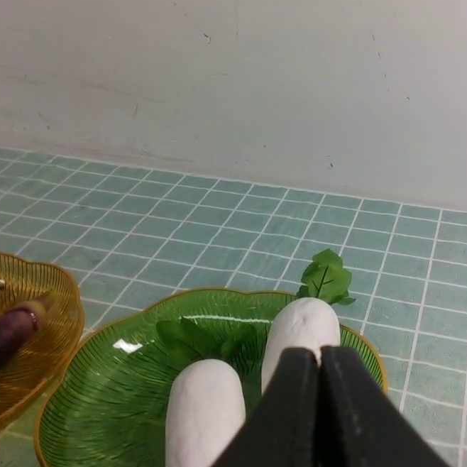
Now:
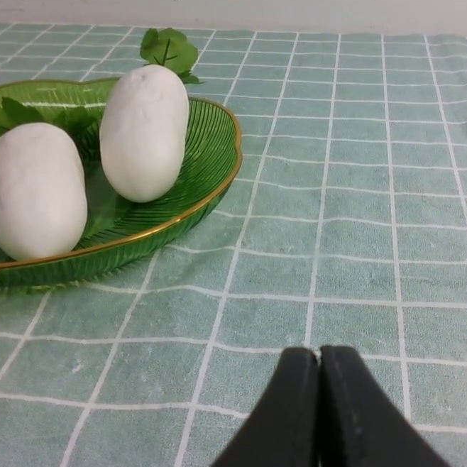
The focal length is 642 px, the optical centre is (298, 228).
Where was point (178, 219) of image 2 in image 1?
out of view
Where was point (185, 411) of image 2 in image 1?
out of view
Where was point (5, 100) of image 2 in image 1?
[183, 317]
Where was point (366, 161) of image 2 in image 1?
out of view
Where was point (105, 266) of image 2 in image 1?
out of view
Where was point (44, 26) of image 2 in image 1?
[210, 181]
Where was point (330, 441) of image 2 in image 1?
on the gripper
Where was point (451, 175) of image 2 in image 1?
out of view
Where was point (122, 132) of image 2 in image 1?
hidden
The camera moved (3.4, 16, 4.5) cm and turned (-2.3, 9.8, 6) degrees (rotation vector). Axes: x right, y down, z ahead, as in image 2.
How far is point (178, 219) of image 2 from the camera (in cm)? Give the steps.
In image 1: out of view, so can't triangulate
Depth by eye ≈ 35.3 cm
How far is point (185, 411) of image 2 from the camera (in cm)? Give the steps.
In image 1: out of view, so can't triangulate
Depth by eye ≈ 29.0 cm
